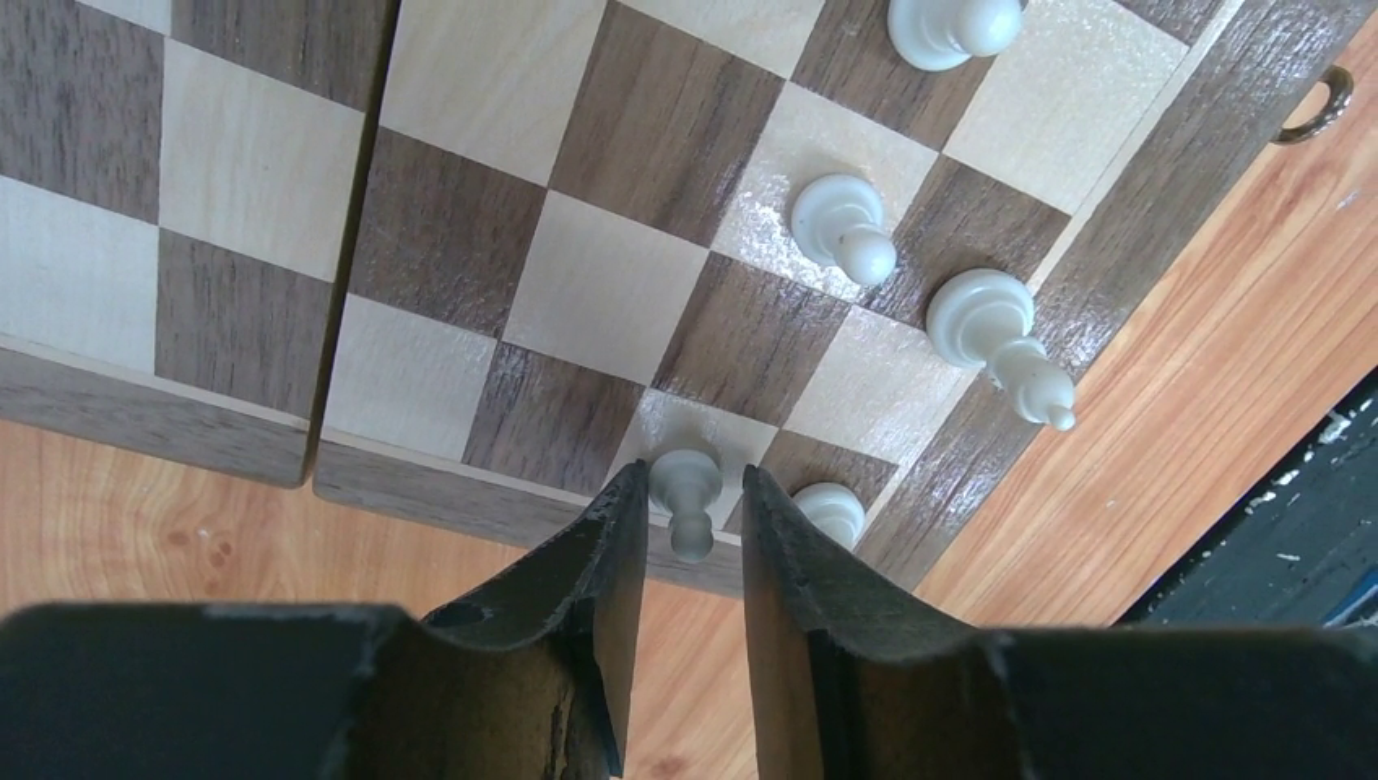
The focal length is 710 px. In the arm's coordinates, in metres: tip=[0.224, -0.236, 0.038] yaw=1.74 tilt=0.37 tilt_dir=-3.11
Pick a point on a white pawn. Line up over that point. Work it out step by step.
White pawn: at (686, 481)
Where the gripper would land: (695, 479)
Gap right in the picture ≈ -0.002 m
Gap up in the picture ≈ 0.002 m
Picture right, in the arm's axes = (cos(yaw), sin(yaw)) = (cos(1.74), sin(1.74)) = (-0.168, 0.986)
Picture up, in the arm's axes = (-sin(yaw), cos(yaw)) = (-0.986, -0.168)
Move = gap right × picture right + gap up × picture up = -0.002 × (-0.168, 0.986) + 0.002 × (-0.986, -0.168) = (-0.002, -0.002) m
New position = tip + move = (0.224, -0.236) + (-0.002, -0.002) = (0.222, -0.238) m
Distance to move = √((-0.002)² + (-0.002)²) = 0.003 m
Lined up to begin with (within 0.02 m)? 0.003 < 0.02, so yes
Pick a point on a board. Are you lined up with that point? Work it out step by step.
Board: at (244, 147)
Where the gripper would land: (695, 479)
Gap right in the picture ≈ -0.073 m
Gap up in the picture ≈ 0.068 m
Picture right, in the arm's axes = (cos(yaw), sin(yaw)) = (cos(1.74), sin(1.74)) = (-0.168, 0.986)
Picture up, in the arm's axes = (-sin(yaw), cos(yaw)) = (-0.986, -0.168)
Move = gap right × picture right + gap up × picture up = -0.073 × (-0.168, 0.986) + 0.068 × (-0.986, -0.168) = (-0.055, -0.083) m
New position = tip + move = (0.224, -0.236) + (-0.055, -0.083) = (0.169, -0.319) m
Distance to move = √((-0.055)² + (-0.083)²) = 0.100 m
Lined up (within 0.02 m)? 0.100 ≥ 0.02, so no
